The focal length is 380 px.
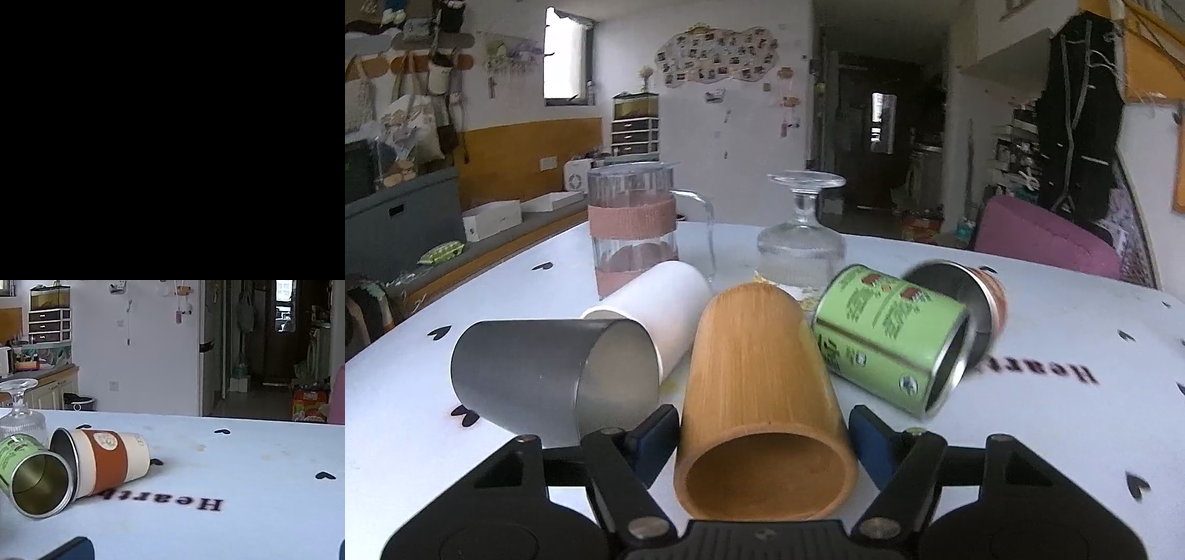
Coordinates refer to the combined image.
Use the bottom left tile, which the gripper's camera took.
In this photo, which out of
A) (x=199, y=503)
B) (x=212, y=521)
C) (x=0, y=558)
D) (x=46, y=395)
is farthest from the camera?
(x=46, y=395)

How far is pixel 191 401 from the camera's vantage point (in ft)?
9.534

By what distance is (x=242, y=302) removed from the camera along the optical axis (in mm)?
4148

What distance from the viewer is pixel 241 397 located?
3883 mm

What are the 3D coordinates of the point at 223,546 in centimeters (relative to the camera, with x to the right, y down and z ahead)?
(4.2, 10.7, 30.9)

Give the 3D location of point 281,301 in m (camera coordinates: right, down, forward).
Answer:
(1.236, -1.393, 4.144)

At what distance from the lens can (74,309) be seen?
2950 millimetres

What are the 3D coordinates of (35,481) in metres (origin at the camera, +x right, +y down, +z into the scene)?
(-0.140, 0.060, 0.365)

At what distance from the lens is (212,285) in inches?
116.70

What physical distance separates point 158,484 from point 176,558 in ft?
0.471

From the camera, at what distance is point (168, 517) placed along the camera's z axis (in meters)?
0.358

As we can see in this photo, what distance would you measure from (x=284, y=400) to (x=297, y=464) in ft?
11.037

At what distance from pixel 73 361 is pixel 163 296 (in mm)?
929

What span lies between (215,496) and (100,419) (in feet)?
1.188

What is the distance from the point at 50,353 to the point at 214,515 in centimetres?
277.7

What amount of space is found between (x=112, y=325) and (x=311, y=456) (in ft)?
8.624

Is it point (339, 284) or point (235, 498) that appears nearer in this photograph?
point (235, 498)

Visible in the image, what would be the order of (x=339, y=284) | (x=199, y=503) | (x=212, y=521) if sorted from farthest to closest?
(x=339, y=284)
(x=199, y=503)
(x=212, y=521)

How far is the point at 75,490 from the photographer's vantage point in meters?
0.372

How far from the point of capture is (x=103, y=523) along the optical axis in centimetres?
35.1

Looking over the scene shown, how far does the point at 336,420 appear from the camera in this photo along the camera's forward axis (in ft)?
4.241

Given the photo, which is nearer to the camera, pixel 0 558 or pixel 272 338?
pixel 0 558

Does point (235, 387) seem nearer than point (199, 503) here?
No
